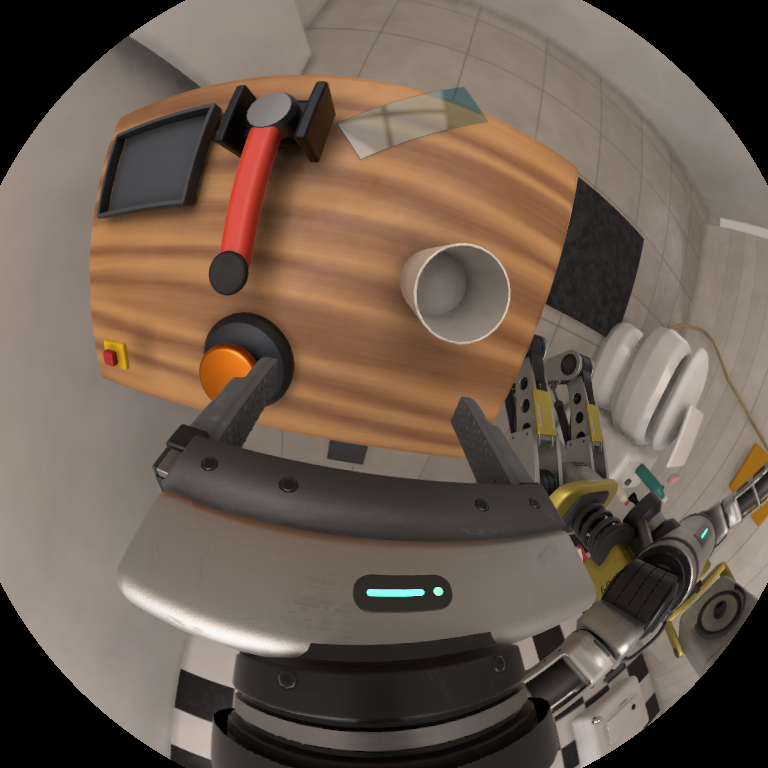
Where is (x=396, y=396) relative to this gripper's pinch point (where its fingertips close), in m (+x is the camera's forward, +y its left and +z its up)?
(0.134, -0.022, -0.009)

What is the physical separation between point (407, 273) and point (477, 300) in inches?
2.57

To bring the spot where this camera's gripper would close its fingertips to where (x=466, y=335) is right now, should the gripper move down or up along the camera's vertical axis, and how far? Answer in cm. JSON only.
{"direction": "up", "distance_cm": 4.0}

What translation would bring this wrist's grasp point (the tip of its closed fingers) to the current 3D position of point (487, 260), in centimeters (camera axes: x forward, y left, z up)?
(0.6, -8.1, 9.1)

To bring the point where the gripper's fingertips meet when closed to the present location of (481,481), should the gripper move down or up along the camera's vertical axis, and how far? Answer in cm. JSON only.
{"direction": "down", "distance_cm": 4.2}

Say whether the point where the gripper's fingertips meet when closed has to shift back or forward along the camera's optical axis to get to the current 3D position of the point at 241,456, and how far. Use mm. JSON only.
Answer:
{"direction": "back", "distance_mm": 95}

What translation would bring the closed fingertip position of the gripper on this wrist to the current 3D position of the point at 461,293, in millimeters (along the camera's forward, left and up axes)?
(82, -83, 93)

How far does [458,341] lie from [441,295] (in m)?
0.083

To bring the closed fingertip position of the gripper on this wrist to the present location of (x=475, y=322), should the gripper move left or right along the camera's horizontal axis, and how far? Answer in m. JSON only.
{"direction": "right", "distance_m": 0.080}

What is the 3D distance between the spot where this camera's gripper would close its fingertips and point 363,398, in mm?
134

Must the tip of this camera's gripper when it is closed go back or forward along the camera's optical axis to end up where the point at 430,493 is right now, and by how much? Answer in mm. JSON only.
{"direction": "back", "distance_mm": 89}

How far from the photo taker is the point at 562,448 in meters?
1.466

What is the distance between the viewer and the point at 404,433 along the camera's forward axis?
0.311 m

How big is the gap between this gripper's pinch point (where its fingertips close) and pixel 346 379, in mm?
125

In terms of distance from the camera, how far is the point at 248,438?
4.155ft

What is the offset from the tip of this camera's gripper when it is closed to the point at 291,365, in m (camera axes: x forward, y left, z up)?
(0.100, 0.085, 0.024)

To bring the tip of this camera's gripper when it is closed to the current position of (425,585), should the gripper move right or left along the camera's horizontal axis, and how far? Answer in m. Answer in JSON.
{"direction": "right", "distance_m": 0.016}

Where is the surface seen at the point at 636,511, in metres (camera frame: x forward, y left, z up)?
(0.279, -0.473, -0.239)

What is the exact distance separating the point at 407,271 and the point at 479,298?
65mm

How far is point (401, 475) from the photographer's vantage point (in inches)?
56.65
